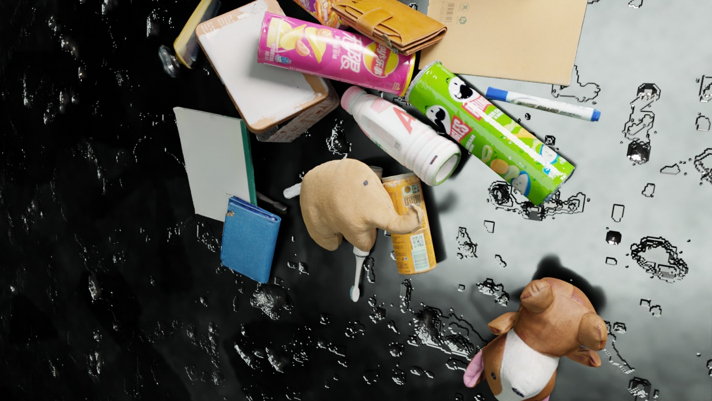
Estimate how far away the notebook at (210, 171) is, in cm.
88.2
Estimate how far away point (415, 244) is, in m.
0.723
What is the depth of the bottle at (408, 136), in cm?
73.6
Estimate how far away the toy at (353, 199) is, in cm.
74.2
